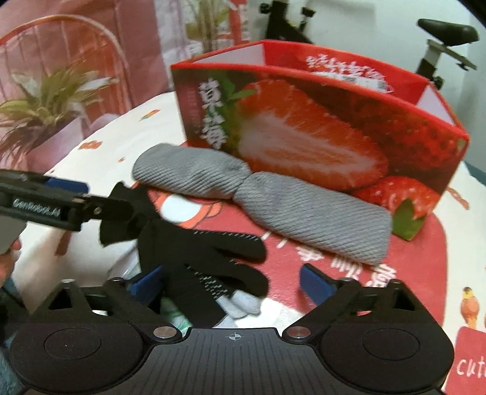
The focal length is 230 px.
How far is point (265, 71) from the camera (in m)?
0.162
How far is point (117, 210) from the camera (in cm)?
17.1
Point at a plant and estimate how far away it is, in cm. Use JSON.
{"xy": [53, 102], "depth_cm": 29.5}
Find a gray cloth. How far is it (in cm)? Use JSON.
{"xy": [194, 172], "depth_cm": 23.2}
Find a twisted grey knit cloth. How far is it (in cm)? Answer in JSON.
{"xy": [333, 221], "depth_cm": 17.9}
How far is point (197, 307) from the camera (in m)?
0.144
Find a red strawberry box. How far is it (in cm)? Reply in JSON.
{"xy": [365, 128], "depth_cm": 14.4}
